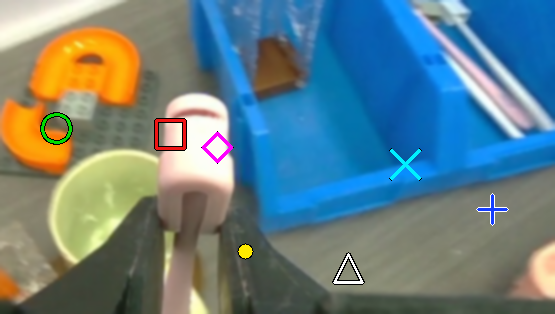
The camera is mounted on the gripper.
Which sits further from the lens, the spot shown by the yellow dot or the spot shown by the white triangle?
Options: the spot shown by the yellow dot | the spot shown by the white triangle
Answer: the spot shown by the white triangle
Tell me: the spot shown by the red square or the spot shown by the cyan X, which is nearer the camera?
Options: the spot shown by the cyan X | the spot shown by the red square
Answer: the spot shown by the red square
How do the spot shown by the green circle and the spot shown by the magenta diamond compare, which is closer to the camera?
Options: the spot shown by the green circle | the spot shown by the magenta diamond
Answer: the spot shown by the magenta diamond
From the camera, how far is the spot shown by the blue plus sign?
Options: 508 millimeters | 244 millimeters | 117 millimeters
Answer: 508 millimeters
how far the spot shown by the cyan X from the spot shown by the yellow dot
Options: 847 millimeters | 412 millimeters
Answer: 412 millimeters
